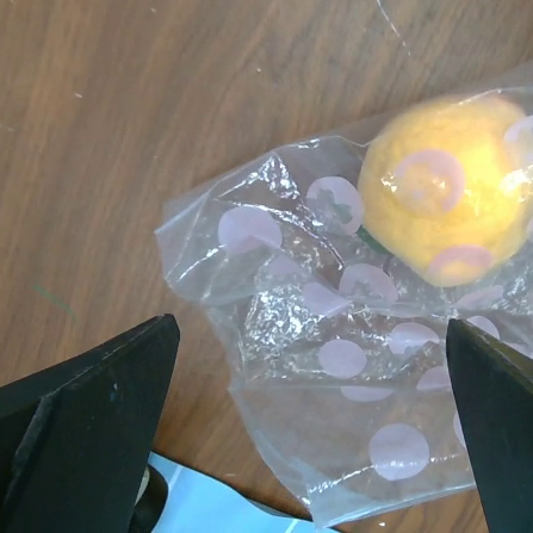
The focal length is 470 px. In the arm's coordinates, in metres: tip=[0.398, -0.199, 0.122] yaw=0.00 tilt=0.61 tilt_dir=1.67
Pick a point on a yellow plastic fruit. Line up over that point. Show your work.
Yellow plastic fruit: at (448, 192)
Going straight down, the gripper lands at: (330, 248)
Error right in the picture ≈ 0.049 m
Error up in the picture ≈ 0.039 m
Picture right, in the arm's axes = (cos(yaw), sin(yaw)) = (cos(0.00), sin(0.00)) = (1.000, 0.000)
Picture up, in the arm's axes = (-sin(yaw), cos(yaw)) = (0.000, 1.000)
Move = error right × picture right + error up × picture up = 0.049 × (1.000, 0.000) + 0.039 × (0.000, 1.000) = (0.049, 0.039) m
Target = tip + move = (0.398, -0.199) + (0.049, 0.039) = (0.447, -0.160) m
Length of the move = √(0.049² + 0.039²) = 0.063 m
Lined up to begin with (within 0.02 m)? 0.063 ≥ 0.02, so no
